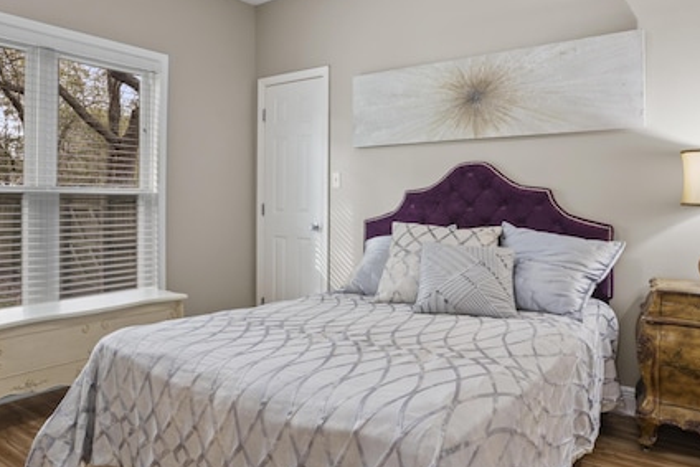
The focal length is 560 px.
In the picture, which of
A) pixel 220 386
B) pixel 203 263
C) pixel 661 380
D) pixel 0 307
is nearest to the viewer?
pixel 220 386

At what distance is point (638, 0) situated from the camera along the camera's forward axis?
2.94 metres

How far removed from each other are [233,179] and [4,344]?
216cm

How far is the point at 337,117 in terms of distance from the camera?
13.6 feet

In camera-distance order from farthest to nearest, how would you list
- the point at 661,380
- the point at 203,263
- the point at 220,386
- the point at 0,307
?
the point at 203,263, the point at 0,307, the point at 661,380, the point at 220,386

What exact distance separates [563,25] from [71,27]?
9.72 ft

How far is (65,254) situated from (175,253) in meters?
0.78

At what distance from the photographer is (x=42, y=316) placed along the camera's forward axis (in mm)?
2797

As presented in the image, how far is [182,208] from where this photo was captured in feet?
13.4

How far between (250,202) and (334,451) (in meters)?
3.34

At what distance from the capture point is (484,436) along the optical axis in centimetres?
147

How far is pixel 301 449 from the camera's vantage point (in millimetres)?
1527

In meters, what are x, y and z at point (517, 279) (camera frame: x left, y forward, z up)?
(-0.84, 2.82, -0.23)

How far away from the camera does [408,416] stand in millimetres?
1438

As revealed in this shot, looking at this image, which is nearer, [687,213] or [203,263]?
[687,213]

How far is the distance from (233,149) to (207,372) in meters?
2.91

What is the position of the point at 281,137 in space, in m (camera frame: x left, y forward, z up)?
(0.56, 4.45, 0.78)

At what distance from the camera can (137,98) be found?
3.79 m

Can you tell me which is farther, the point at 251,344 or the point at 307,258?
the point at 307,258

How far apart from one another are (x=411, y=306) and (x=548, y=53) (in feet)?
5.45

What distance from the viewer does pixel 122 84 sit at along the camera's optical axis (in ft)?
12.2

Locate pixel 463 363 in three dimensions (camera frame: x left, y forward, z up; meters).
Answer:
(-0.36, 1.81, -0.42)

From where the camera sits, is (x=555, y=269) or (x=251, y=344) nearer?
(x=251, y=344)
